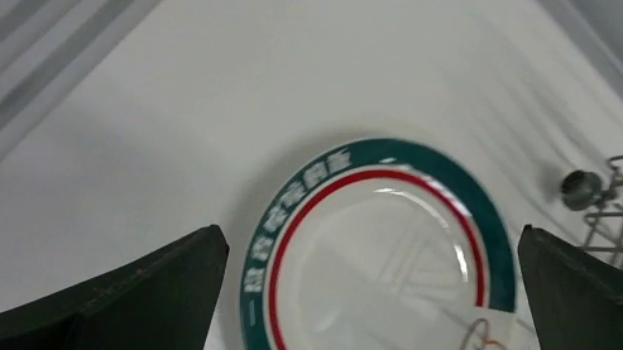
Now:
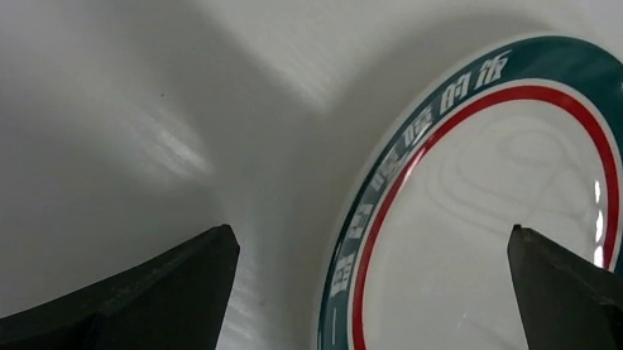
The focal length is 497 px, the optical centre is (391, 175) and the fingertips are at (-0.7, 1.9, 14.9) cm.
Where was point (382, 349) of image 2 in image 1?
[297, 343]
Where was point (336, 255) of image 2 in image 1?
[247, 266]
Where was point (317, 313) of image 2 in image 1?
[238, 303]
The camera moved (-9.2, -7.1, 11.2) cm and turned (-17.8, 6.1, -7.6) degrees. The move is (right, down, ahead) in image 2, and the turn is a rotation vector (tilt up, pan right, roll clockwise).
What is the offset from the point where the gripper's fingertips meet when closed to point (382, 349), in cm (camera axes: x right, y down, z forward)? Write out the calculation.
In image 1: (297, 343)
Lens distortion: small
Without the rotation = (297, 343) rotated by (17.8, -6.1, 7.6) degrees = (236, 168)
Shift in y = 168 - 349 = -181 px
Pixels from centre = 168 - 175 = -7 px
Depth = (focal length × move down - pixels from centre × move ahead) / shift = (497 × (-7.1) - (-7) × 11.2) / (-181) = (-3528.7 - (-78.4)) / (-181) = -3450.3 / (-181) = 19.1 cm
Right of the camera = (x - centre x) × depth / focal length = (382 - 391) × 19.1 / 497 = -0.3 cm
Down from the camera = (y - centre y) × depth / focal length = (349 - 175) × 19.1 / 497 = 6.7 cm
Offset = (right, down, depth) - fingertips = (-0.3, 6.7, 19.1) - (-0.7, 1.9, 14.9) = (0.4, 4.8, 4.2) cm
Between the fingers? no
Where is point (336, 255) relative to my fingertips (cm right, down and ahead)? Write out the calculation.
In image 1: (247, 266)
Lens distortion: small
Without the rotation = (247, 266) rotated by (17.8, -6.1, 7.6) degrees = (187, 87)
Shift in y = 87 - 255 = -168 px
Pixels from centre = 87 - 175 = -88 px
Depth = (focal length × move down - pixels from centre × move ahead) / shift = (497 × (-7.1) - (-88) × 11.2) / (-168) = (-3528.7 - (-985.6)) / (-168) = -2543.1 / (-168) = 15.1 cm
Right of the camera = (x - centre x) × depth / focal length = (336 - 391) × 15.1 / 497 = -1.7 cm
Down from the camera = (y - centre y) × depth / focal length = (255 - 175) × 15.1 / 497 = 2.4 cm
Offset = (right, down, depth) - fingertips = (-1.7, 2.4, 15.1) - (-0.7, 1.9, 14.9) = (-1.0, 0.5, 0.2) cm
Between the fingers? yes
